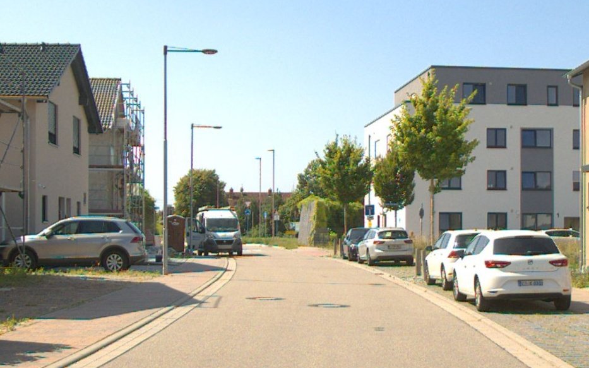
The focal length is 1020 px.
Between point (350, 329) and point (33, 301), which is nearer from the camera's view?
point (350, 329)

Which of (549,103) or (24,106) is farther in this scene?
(549,103)

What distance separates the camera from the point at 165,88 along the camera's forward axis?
99.6 feet

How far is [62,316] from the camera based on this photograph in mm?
16239

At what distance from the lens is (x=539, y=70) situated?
72.3m

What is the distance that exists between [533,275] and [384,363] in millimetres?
7607

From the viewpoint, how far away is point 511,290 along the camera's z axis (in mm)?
18397

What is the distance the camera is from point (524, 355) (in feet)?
41.8

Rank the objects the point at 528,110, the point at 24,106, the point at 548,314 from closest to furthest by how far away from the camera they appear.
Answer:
the point at 548,314 → the point at 24,106 → the point at 528,110

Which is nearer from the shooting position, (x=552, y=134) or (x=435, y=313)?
(x=435, y=313)

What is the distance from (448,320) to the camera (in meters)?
17.2

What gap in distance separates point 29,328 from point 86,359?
2947 mm

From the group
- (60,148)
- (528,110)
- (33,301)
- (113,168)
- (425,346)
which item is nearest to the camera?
(425,346)

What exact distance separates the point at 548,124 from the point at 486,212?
297 inches

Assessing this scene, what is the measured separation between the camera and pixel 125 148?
162 ft

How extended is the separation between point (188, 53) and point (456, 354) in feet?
63.8

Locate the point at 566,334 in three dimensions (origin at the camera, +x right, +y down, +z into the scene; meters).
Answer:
(3.93, 2.08, 14.54)

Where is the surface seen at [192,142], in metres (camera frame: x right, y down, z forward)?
(-5.25, -2.02, 52.98)

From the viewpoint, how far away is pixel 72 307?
58.9 feet

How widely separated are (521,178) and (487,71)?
7656mm

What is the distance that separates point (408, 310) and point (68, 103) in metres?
22.9

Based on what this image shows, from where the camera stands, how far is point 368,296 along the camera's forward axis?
22.8 metres

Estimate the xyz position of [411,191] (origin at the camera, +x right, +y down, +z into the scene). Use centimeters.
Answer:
(816, 49, 7091)
